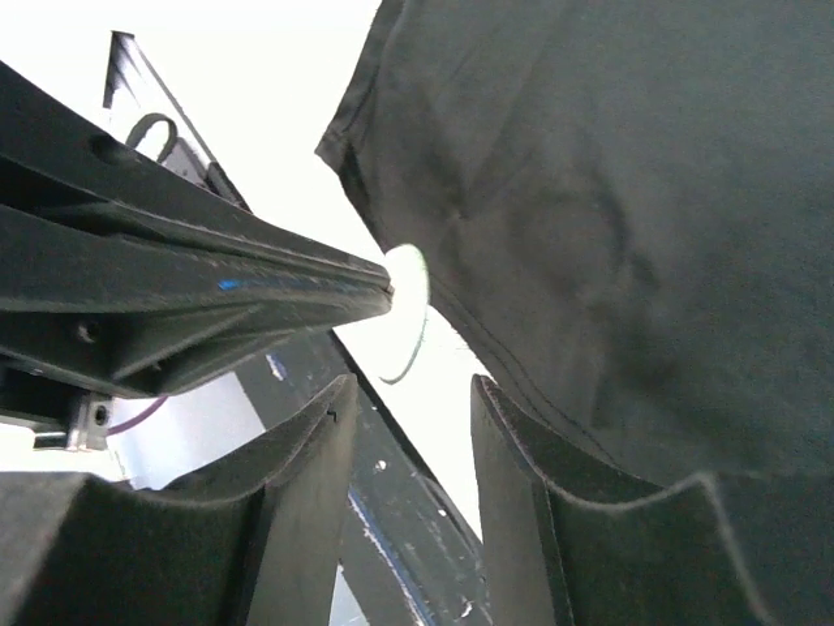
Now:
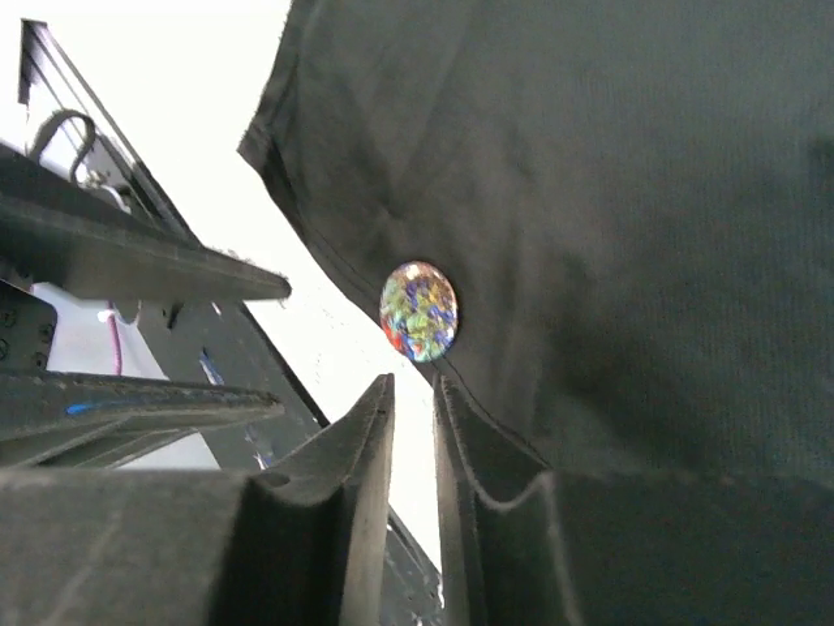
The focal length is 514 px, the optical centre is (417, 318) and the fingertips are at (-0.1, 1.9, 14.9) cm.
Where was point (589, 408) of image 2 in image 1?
[651, 401]
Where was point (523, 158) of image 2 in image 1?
[595, 164]
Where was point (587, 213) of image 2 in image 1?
[657, 216]
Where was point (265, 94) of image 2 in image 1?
[344, 100]
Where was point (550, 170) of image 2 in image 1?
[622, 176]
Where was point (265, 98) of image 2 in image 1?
[343, 104]
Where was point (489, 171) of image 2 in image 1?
[560, 175]
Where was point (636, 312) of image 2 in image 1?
[701, 310]
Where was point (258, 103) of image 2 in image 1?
[337, 109]
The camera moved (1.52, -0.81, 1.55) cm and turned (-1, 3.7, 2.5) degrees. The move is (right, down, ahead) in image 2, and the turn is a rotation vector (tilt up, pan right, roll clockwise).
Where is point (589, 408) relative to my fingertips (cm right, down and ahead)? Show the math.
Match in image 1: (651, 401)
Lens distortion: small
Corrected for the turn = (651, 401) rotated by (1, -3.7, -2.5) degrees = (615, 380)
Disparity in y = 380 - 408 = -28 px
Pixels from centre = 380 - 318 = 62 px
Depth = (focal length * move down - pixels from centre * move ahead) / disparity = (514 * (-0.81) - 62 * 1.55) / (-28) = (-416.34 - 96.1) / (-28) = -512.44 / (-28) = 18.3 cm
Right of the camera = (x - centre x) * depth / focal length = (589 - 417) * 18.3 / 514 = 6.1 cm
Down from the camera = (y - centre y) * depth / focal length = (408 - 318) * 18.3 / 514 = 3.2 cm
Offset = (right, down, depth) - fingertips = (6.1, 3.2, 18.3) - (-0.1, 1.9, 14.9) = (6.2, 1.3, 3.4) cm
If I closed now, would that point be between the fingertips? no
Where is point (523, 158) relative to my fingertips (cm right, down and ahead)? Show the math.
Match in image 1: (595, 164)
Lens distortion: small
Corrected for the turn = (595, 164) rotated by (1, -3.7, -2.5) degrees = (553, 150)
Disparity in x = 553 - 523 = 30 px
Pixels from centre = 553 - 417 = 136 px
Depth = (focal length * move right - pixels from centre * move ahead) / disparity = (514 * 1.52 - 136 * 1.55) / 30 = (781.28 - 210.8) / 30 = 570.48 / 30 = 19.0 cm
Right of the camera = (x - centre x) * depth / focal length = (523 - 417) * 19.0 / 514 = 3.9 cm
Down from the camera = (y - centre y) * depth / focal length = (158 - 318) * 19.0 / 514 = -5.9 cm
Offset = (right, down, depth) - fingertips = (3.9, -5.9, 19.0) - (-0.1, 1.9, 14.9) = (4.0, -7.8, 4.1) cm
If I closed now, would that point be between the fingertips? no
